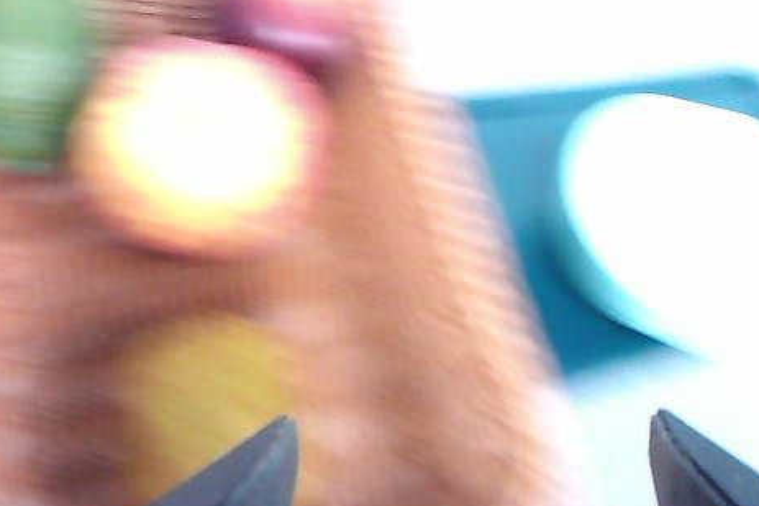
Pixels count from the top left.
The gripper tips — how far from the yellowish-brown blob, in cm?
13 cm from the fingertips.
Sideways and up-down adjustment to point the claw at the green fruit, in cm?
About 16 cm left and 5 cm up.
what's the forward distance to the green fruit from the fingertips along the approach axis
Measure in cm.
The green fruit: 15 cm.
